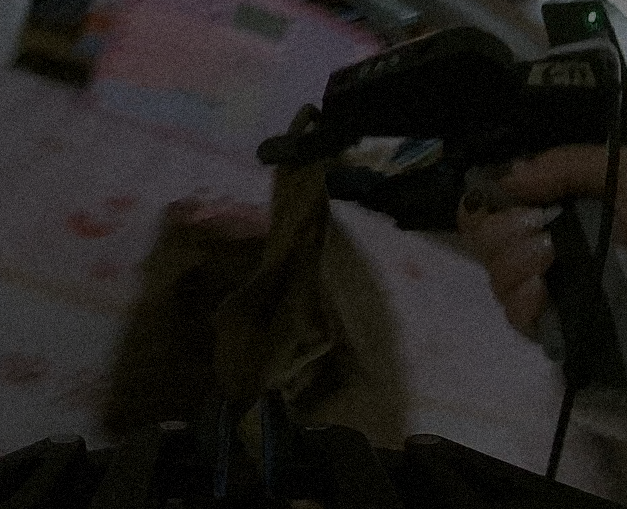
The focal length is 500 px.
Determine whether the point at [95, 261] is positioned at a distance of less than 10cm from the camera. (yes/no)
no
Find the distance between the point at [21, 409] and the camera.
about 20.9cm
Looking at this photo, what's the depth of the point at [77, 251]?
about 32.1cm
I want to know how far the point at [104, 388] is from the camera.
about 24.7cm
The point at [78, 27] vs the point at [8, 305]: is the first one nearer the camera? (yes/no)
no
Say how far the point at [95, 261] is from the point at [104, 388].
about 10.9cm
